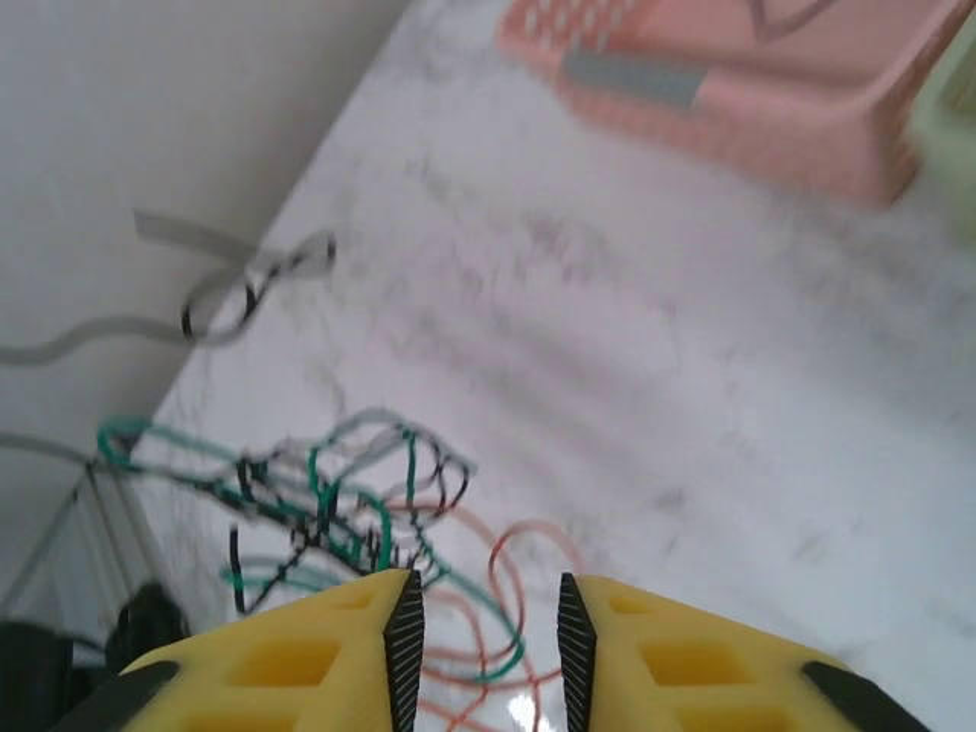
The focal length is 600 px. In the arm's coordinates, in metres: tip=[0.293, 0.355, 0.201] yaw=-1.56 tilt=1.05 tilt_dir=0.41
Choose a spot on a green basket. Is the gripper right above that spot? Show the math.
Green basket: pixel (943, 113)
Spot straight below the gripper: (763, 646)
Error right in the picture ≈ 0.095 m
Error up in the picture ≈ 0.138 m
Picture right, in the arm's axes = (cos(yaw), sin(yaw)) = (cos(-1.56), sin(-1.56)) = (0.011, -1.000)
Picture up, in the arm's axes = (-sin(yaw), cos(yaw)) = (1.000, 0.011)
Move = error right * picture right + error up * picture up = 0.095 * (0.011, -1.000) + 0.138 * (1.000, 0.011) = (0.139, -0.093) m
Target = tip + move = (0.293, 0.355) + (0.139, -0.093) = (0.432, 0.262) m
Length of the move = sqrt(0.139^2 + (-0.093)^2) = 0.167 m
Lined up (within 0.02 m)? 0.167 >= 0.02, so no
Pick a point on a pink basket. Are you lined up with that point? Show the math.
Pink basket: pixel (798, 98)
Spot straight below the gripper: (763, 646)
Error right in the picture ≈ 0.063 m
Error up in the picture ≈ 0.165 m
Picture right, in the arm's axes = (cos(yaw), sin(yaw)) = (cos(-1.56), sin(-1.56)) = (0.011, -1.000)
Picture up, in the arm's axes = (-sin(yaw), cos(yaw)) = (1.000, 0.011)
Move = error right * picture right + error up * picture up = 0.063 * (0.011, -1.000) + 0.165 * (1.000, 0.011) = (0.166, -0.061) m
Target = tip + move = (0.293, 0.355) + (0.166, -0.061) = (0.459, 0.294) m
Length of the move = sqrt(0.166^2 + (-0.061)^2) = 0.177 m
Lined up (within 0.02 m)? 0.177 >= 0.02, so no
